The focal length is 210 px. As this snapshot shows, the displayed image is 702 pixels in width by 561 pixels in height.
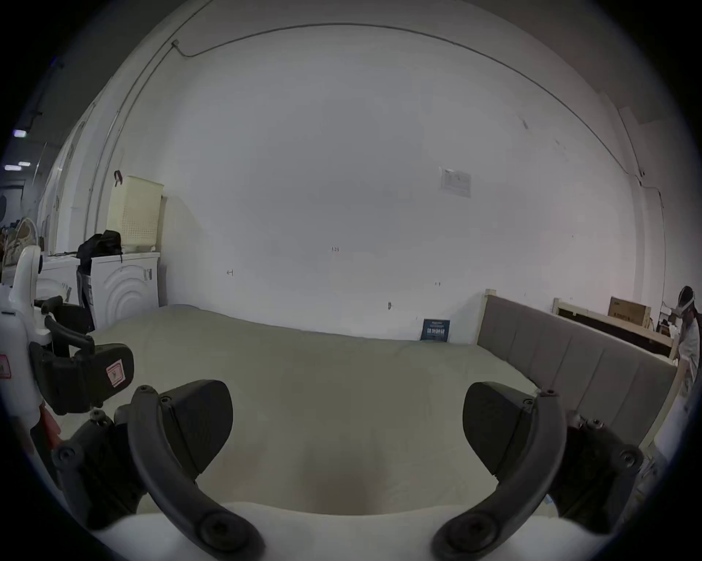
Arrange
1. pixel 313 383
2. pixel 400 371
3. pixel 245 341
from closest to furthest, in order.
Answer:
pixel 313 383 < pixel 400 371 < pixel 245 341

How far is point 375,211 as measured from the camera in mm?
1095

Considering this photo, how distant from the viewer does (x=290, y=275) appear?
1133mm

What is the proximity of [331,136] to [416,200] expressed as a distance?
0.638 metres

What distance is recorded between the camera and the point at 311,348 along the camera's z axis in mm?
883

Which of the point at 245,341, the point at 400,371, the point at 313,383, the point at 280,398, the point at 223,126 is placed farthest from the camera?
the point at 223,126

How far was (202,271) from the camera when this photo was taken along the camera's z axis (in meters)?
1.134

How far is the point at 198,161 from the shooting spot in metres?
1.046

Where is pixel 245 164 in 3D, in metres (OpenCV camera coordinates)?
(-0.659, -0.730, 1.056)

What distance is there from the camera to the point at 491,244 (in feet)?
3.626

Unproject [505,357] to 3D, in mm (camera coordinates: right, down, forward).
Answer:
(739, 366, 773)

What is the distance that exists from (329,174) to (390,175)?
34.6 centimetres

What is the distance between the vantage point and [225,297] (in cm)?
115.0

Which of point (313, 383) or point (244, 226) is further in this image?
point (244, 226)

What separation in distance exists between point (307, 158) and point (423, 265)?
0.911 m

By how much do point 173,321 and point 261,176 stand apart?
967 mm

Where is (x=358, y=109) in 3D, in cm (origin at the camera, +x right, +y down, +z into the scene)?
(4.6, -107.5, 101.3)

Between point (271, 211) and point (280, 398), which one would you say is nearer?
point (280, 398)

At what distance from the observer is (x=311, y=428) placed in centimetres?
42.3

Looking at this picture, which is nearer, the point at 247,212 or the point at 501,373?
the point at 501,373

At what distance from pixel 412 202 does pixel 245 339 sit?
3.679 feet

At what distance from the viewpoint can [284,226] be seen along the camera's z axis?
1.104 m

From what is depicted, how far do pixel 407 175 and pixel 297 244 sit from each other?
746 mm
